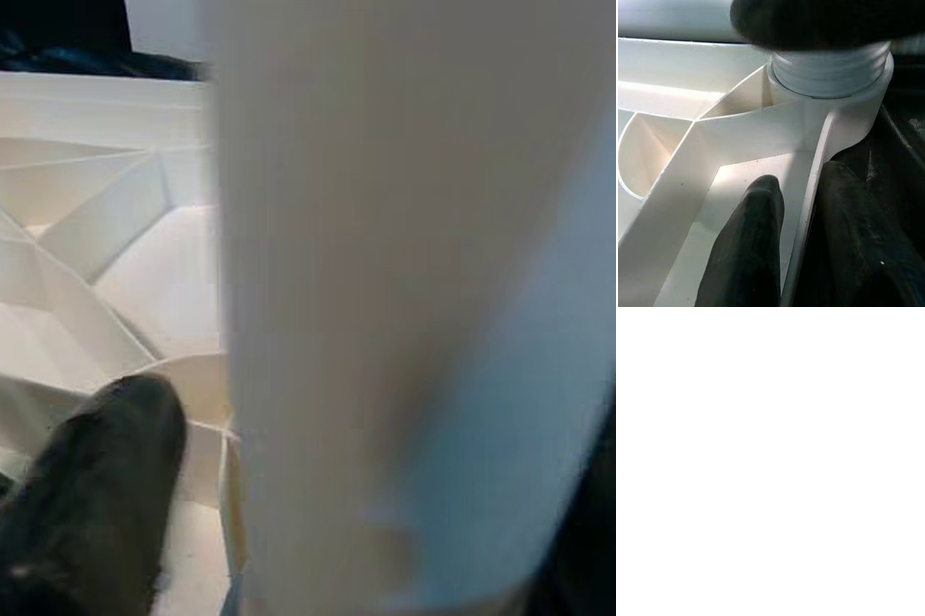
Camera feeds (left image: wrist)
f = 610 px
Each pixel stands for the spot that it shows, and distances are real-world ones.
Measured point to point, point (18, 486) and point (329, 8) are 5.7 cm apart.
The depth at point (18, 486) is 6.5 cm.
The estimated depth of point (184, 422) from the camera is 7.8 cm.
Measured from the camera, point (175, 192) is 30.9 cm away.
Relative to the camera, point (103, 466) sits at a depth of 6.6 cm.
